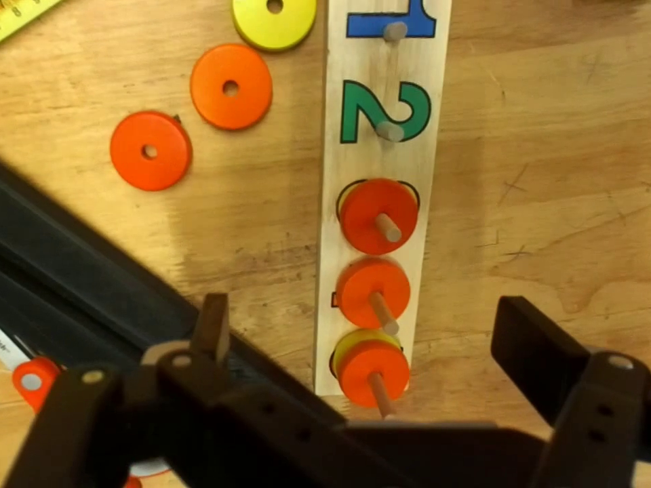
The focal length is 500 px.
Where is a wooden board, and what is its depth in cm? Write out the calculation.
Location: (376, 161)
Edge pixels: (321, 203), (429, 207)
Size in pixels = √((429 - 321)² + (207 - 203)²) = 108 px
Real size ≈ 5.4 cm
Depth = focal length · real size / size in pixels = 500 · 5.4 / 108 = 25.0 cm
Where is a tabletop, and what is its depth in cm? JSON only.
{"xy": [553, 155], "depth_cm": 25.2}
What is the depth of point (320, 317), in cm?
26.6
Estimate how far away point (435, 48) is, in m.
0.219
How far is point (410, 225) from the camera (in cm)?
23.7
